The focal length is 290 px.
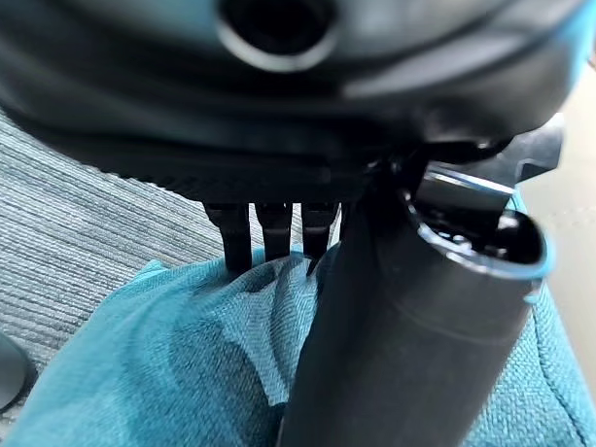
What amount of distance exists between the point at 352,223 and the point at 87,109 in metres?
0.06

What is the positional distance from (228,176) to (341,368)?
0.156ft

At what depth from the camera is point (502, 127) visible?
0.05m

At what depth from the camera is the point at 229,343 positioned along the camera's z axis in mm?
88

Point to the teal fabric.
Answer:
(182, 357)

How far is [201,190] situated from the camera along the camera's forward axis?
7.7cm

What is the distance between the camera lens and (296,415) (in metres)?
0.07

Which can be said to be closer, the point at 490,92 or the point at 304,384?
the point at 490,92

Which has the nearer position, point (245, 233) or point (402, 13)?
point (402, 13)

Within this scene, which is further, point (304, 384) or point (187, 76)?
point (304, 384)

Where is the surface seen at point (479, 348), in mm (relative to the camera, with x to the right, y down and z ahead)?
(32, 22, 49)

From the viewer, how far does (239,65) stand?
4.5cm

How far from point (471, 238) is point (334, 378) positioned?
0.134 ft

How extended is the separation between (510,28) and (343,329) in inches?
2.24

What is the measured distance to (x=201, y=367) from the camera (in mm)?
83

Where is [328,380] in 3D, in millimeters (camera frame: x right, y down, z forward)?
(6, 34, 62)

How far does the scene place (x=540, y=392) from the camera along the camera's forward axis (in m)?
0.08

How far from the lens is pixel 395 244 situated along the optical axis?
0.178ft
